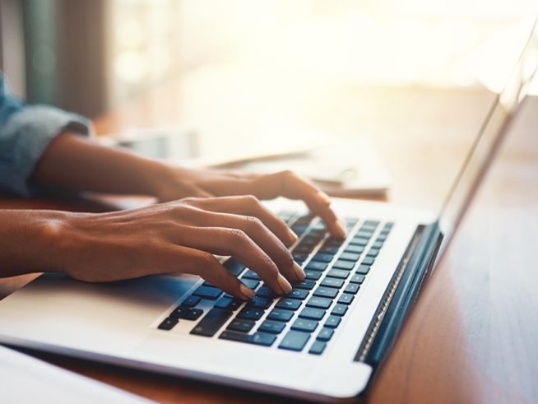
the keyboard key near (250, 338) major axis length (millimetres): 38
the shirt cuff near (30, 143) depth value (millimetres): 1087
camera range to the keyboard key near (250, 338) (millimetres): 700
